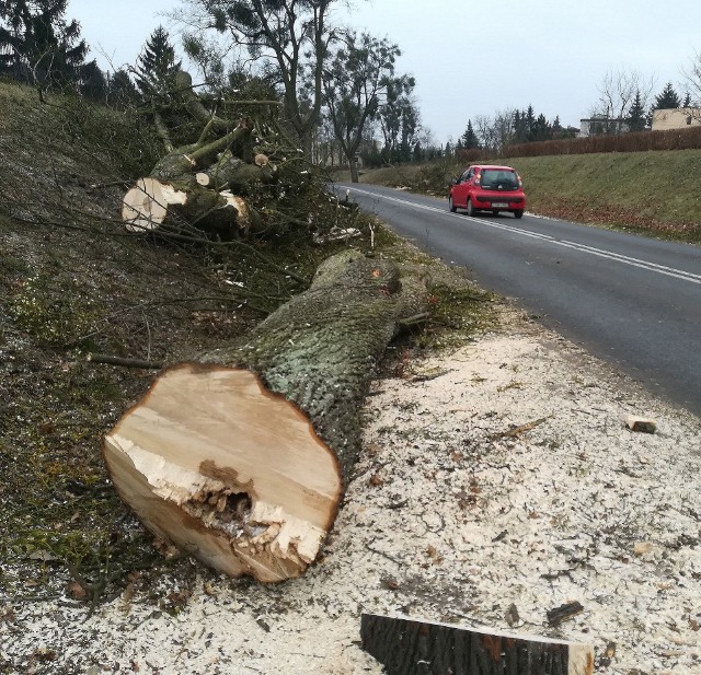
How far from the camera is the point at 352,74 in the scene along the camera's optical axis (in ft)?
164

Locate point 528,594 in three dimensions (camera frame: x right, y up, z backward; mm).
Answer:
(804, -1163, -2941)

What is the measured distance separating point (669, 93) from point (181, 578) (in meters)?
80.7

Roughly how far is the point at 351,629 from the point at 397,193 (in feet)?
99.2

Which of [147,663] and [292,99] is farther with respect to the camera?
[292,99]

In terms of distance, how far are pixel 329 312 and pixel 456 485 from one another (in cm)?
180

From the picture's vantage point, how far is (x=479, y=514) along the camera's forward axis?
3.46 meters

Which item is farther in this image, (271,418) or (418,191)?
(418,191)

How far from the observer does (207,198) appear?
7.83 meters

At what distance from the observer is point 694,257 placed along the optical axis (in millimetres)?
11727

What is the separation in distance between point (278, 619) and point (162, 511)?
2.60 feet

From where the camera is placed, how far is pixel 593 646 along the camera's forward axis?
2578 mm

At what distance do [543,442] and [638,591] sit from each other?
4.01 ft

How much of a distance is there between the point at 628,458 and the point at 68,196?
7.02m

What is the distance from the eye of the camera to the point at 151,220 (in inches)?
293

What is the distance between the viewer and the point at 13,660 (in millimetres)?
2551

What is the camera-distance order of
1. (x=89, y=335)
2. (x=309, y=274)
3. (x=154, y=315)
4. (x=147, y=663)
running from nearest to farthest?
1. (x=147, y=663)
2. (x=89, y=335)
3. (x=154, y=315)
4. (x=309, y=274)

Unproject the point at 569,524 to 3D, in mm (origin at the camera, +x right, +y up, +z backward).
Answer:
(1118, -958, -3330)

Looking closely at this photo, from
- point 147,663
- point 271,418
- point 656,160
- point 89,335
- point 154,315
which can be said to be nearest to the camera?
point 147,663

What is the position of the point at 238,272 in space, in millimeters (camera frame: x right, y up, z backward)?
(-1322, 761, -7664)

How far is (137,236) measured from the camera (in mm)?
7402

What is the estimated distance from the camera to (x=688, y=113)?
31422mm

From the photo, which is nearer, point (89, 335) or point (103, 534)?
point (103, 534)
